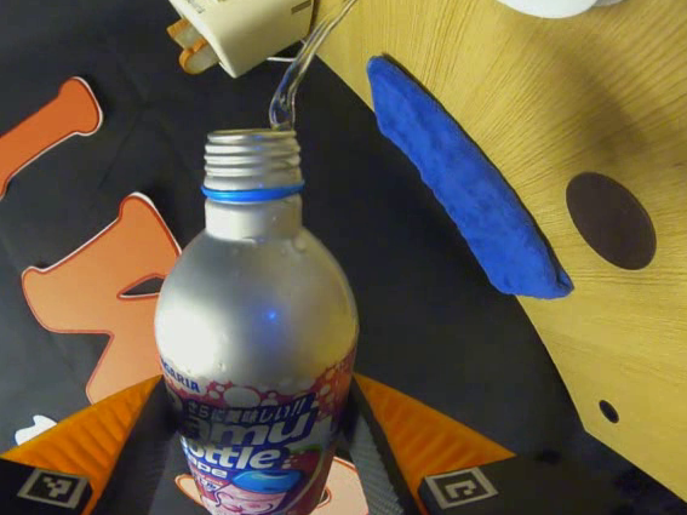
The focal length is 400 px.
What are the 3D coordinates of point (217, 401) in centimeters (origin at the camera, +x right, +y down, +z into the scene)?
(-2.9, 4.2, 8.7)

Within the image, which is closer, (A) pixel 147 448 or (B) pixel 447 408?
(A) pixel 147 448

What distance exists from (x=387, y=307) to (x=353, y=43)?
0.417 m

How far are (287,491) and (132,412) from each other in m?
0.062

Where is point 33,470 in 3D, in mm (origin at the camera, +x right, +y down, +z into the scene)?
(-64, 59, 54)

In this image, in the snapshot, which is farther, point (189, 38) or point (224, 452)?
point (189, 38)

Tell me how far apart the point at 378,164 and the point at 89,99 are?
1.711ft

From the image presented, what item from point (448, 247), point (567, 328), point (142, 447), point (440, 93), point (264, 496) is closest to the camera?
point (142, 447)

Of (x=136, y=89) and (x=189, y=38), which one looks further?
(x=136, y=89)

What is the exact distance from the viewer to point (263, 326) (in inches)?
3.41

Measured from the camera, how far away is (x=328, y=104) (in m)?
0.600

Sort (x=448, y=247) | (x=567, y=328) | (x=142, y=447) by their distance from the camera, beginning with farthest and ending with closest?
(x=448, y=247)
(x=567, y=328)
(x=142, y=447)

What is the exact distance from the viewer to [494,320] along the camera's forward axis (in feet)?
1.841

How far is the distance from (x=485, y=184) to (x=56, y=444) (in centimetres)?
41.1

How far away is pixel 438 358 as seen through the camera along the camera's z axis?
1.794ft

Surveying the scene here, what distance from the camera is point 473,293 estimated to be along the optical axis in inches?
22.25

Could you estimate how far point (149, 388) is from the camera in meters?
0.114

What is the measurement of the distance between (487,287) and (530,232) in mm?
215

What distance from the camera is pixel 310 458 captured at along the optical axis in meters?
0.109

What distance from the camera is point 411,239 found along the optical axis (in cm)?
57.1

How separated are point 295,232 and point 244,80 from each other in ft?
1.966

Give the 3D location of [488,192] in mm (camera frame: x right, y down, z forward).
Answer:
(158, -74, 389)

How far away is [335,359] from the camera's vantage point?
9.7 centimetres
